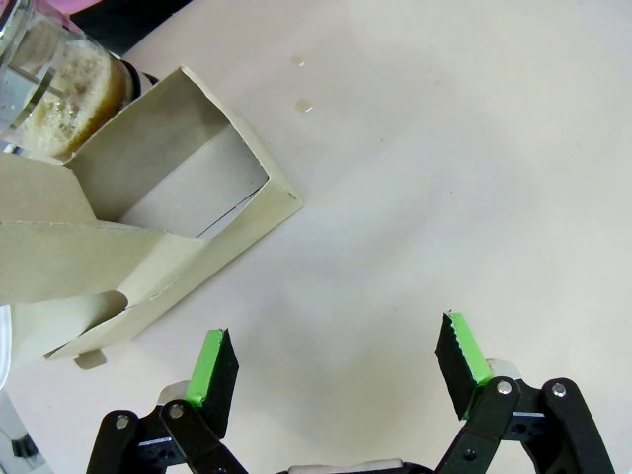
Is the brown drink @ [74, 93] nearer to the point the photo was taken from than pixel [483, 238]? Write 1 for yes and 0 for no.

1

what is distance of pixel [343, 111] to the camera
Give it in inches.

9.7

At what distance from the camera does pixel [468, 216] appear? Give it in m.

0.229

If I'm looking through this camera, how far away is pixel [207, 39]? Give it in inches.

10.5

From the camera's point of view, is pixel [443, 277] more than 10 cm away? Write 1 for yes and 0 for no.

1

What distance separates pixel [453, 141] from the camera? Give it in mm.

233

